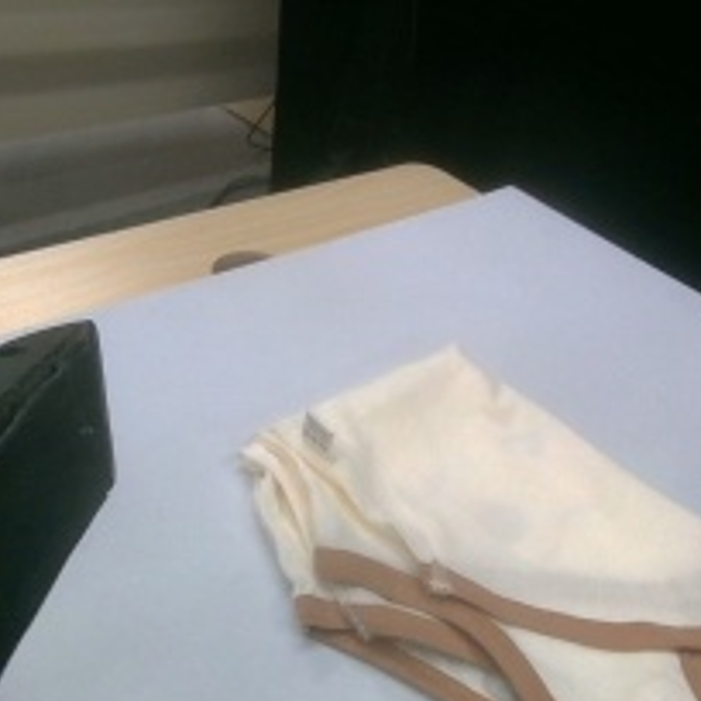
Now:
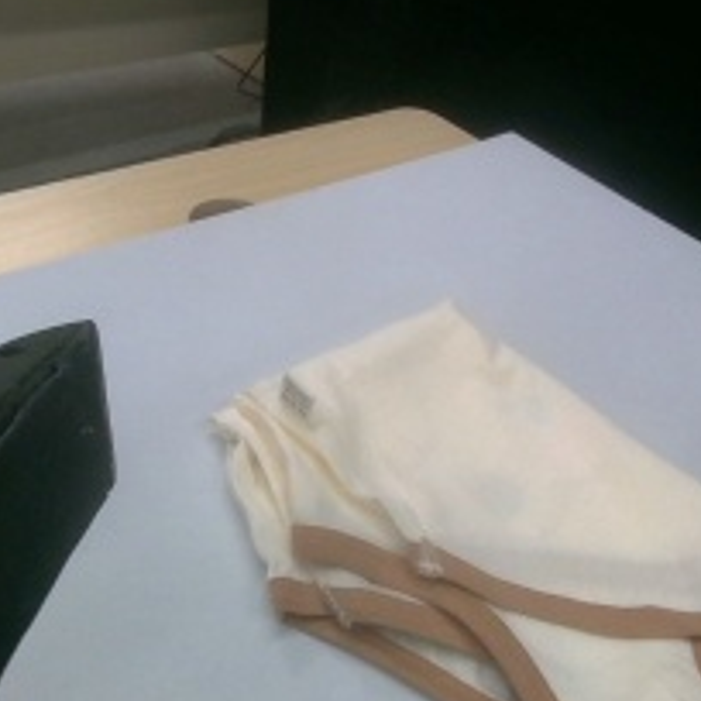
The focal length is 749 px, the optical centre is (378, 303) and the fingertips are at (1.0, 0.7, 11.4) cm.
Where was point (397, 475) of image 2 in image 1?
[409, 503]
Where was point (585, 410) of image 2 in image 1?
[581, 444]
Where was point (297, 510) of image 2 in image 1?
[319, 535]
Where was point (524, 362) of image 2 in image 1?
[524, 401]
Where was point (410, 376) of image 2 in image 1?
[420, 414]
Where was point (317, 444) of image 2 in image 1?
[337, 476]
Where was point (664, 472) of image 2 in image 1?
[654, 500]
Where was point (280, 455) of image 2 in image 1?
[302, 486]
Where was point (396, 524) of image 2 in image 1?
[409, 547]
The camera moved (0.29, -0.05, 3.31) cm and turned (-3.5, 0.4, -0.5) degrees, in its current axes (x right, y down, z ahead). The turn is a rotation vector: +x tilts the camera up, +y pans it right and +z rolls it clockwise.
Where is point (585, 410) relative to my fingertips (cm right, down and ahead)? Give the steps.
Match in image 1: (581, 444)
Lens distortion: small
Without the rotation = (581, 444) rotated by (3.5, -0.4, 0.5) degrees = (572, 399)
Shift in x = 572 - 585 = -13 px
Pixels from centre = 572 - 378 = 194 px
Depth = (focal length · move right - pixels from centre · move ahead) / shift = (749 · 0.29 - 194 · 3.31) / (-13) = (217.21 - 642.14) / (-13) = -424.93 / (-13) = 32.7 cm
Right of the camera = (x - centre x) · depth / focal length = (585 - 378) · 32.7 / 749 = 9.0 cm
Down from the camera = (y - centre y) · depth / focal length = (410 - 303) · 32.7 / 749 = 4.7 cm
From the fingertips = (right, down, depth) - fingertips = (9.0, 4.7, 32.7) - (1.0, 0.7, 11.4) = (8.0, 4.0, 21.3) cm
Between the fingers? no
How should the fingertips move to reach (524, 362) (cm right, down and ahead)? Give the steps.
Match in image 1: (524, 401)
Lens distortion: small
Without the rotation = (524, 401) rotated by (3.5, -0.4, 0.5) degrees = (517, 356)
Shift in x = 517 - 524 = -7 px, too small to triangulate
Depth ≈ 35.2 cm
Right of the camera = (x - centre x) · depth / focal length = (524 - 378) · 35.2 / 749 = 6.9 cm
Down from the camera = (y - centre y) · depth / focal length = (362 - 303) · 35.2 / 749 = 2.8 cm
From the fingertips = (right, down, depth) - fingertips = (6.9, 2.8, 35.2) - (1.0, 0.7, 11.4) = (5.9, 2.1, 23.8) cm
Between the fingers? no
